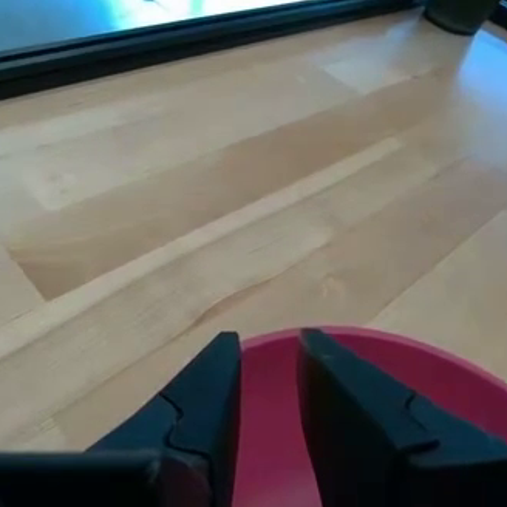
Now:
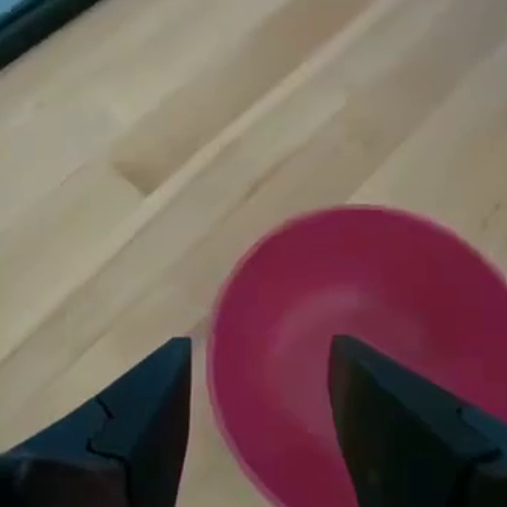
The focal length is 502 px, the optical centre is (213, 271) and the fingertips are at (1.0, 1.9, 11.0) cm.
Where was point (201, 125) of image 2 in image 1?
[148, 230]
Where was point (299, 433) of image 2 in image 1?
out of view
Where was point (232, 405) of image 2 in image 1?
out of view
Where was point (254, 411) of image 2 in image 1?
out of view
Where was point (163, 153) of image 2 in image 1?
[87, 252]
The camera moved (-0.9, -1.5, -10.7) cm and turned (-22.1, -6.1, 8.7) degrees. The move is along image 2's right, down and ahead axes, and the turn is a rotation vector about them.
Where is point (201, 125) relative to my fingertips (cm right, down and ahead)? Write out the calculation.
Match in image 1: (148, 230)
Lens distortion: small
Without the rotation = (148, 230) rotated by (22.1, 6.1, -8.7) degrees = (176, 28)
Disparity in y = 28 - 125 = -97 px
Pixels from centre = 28 - 271 = -243 px
Depth = (focal length · move down - pixels from centre · move ahead) / disparity = (502 · (-1.5) - (-243) · (-10.7)) / (-97) = (-753 - 2600.1) / (-97) = -3353.1 / (-97) = 34.6 cm
Right of the camera = (x - centre x) · depth / focal length = (201 - 213) · 34.6 / 502 = -0.8 cm
Down from the camera = (y - centre y) · depth / focal length = (125 - 271) · 34.6 / 502 = -10.1 cm
From the fingertips = (right, down, depth) - fingertips = (-0.8, -10.1, 34.6) - (1.0, 1.9, 11.0) = (-1.8, -12.0, 23.6) cm
Is that point where the fingertips would close? no
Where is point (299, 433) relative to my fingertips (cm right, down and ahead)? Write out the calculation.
Match in image 1: out of view, so can't triangulate
Estimated depth ≈ 26.8 cm
Right of the camera = (x - centre x) · depth / focal length = (299 - 213) · 26.8 / 502 = 4.6 cm
Down from the camera = (y - centre y) · depth / focal length = (433 - 271) · 26.8 / 502 = 8.6 cm
From the fingertips = (right, down, depth) - fingertips = (4.6, 8.6, 26.8) - (1.0, 1.9, 11.0) = (3.6, 6.7, 15.8) cm
Is that point where the fingertips would close? no
